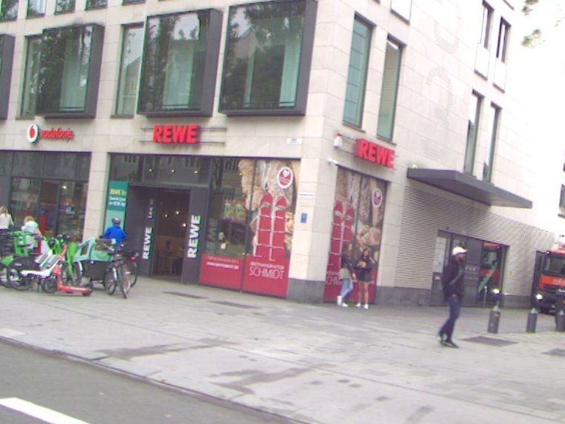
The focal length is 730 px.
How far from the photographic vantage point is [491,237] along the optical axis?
30.2 metres

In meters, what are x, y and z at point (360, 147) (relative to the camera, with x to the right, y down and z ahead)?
(2.34, -1.83, 21.54)

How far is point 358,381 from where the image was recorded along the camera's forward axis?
29.9 ft

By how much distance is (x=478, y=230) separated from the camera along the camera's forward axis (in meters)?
29.1

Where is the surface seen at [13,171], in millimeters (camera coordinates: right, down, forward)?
(-10439, -1424, 30742)

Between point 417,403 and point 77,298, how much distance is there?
991 cm

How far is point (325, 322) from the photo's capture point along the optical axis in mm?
16287

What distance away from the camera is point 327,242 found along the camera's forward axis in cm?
2092

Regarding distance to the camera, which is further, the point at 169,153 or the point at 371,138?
the point at 169,153

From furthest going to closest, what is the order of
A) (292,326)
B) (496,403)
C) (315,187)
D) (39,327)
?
(315,187) > (292,326) > (39,327) > (496,403)

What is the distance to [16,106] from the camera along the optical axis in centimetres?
3065

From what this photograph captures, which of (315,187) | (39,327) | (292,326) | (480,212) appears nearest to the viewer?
(39,327)

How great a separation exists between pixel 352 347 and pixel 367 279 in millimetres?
9091

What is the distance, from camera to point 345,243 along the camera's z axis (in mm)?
21268

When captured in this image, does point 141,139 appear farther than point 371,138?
Yes

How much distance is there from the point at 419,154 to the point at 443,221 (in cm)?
308

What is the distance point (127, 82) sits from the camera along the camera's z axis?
2747cm

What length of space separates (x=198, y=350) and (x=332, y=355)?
2133 mm

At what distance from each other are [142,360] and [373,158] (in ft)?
45.9

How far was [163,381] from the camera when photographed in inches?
326

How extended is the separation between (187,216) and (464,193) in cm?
1073

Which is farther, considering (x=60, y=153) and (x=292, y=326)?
(x=60, y=153)

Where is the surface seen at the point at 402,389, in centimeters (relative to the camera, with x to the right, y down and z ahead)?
(149, 213, 884)
